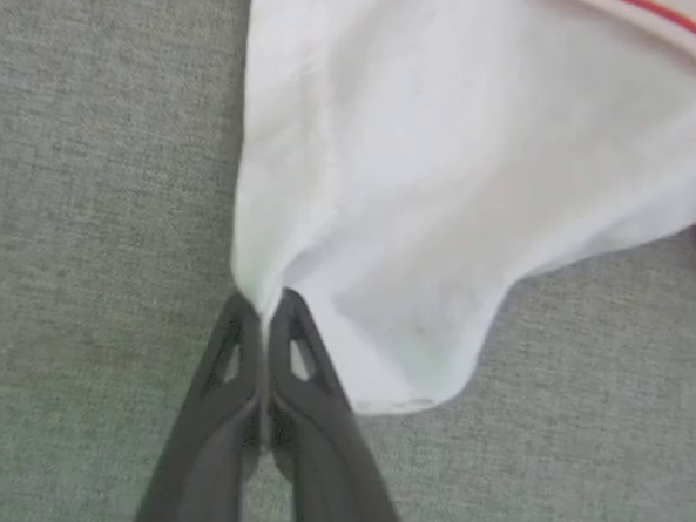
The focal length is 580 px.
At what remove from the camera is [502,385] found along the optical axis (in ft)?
0.475

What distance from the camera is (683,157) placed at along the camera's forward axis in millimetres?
130

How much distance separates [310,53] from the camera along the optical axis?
0.129 meters

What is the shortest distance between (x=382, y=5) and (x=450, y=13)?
0.016 metres

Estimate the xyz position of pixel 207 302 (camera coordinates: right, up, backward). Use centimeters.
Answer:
(-3.0, -0.9, -12.0)

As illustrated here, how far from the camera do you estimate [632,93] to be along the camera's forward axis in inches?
5.39

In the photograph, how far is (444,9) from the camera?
137 millimetres

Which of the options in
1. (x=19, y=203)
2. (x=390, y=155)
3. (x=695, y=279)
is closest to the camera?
(x=19, y=203)

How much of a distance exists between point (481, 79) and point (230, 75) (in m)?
0.058

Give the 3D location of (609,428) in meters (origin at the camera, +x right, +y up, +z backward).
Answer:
(0.065, -0.042, -0.156)

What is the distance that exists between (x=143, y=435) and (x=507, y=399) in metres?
0.086

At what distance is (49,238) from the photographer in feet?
0.358

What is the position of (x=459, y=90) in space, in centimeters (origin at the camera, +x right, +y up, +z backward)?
(2.5, 3.9, -13.7)

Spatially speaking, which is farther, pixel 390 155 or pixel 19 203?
pixel 390 155

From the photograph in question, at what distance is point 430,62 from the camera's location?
0.134 meters

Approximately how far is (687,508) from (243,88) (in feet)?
0.517

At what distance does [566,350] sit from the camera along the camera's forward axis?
5.97 inches

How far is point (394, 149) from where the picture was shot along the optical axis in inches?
5.05

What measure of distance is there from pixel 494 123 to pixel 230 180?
62 mm

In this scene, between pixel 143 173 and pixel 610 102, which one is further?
pixel 610 102

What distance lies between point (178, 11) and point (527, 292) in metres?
0.105

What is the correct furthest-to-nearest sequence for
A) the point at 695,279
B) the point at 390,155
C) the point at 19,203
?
the point at 695,279
the point at 390,155
the point at 19,203

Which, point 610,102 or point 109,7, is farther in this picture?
point 610,102
